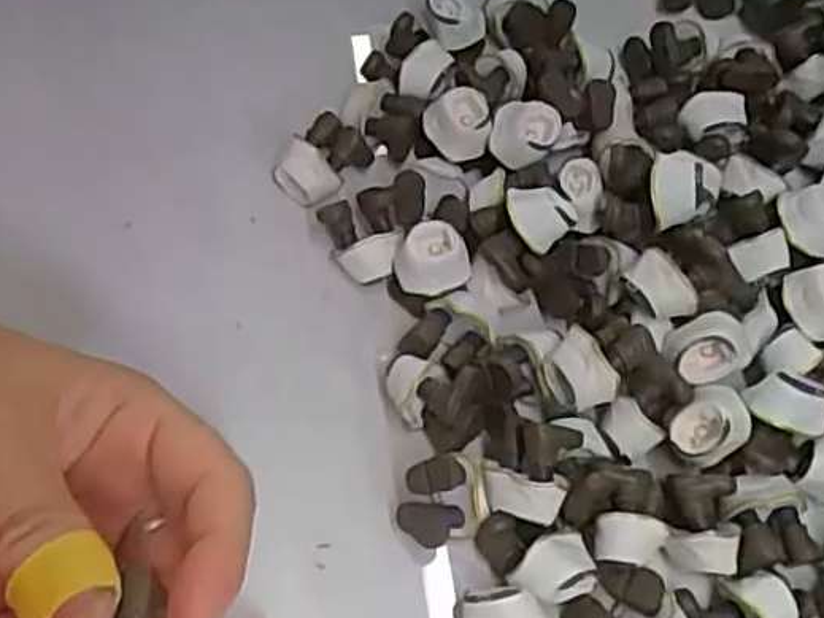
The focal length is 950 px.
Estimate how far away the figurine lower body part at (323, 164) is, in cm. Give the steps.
Edges: (285, 193), (359, 128)
Actual span ≈ 3.3 cm
Span in pixels = √((359 − 285)² + (193 − 128)²) = 98 px
Distance = focal length × actual span ÷ span in pixels = 950 × 3.3 ÷ 98 = 32.0 cm
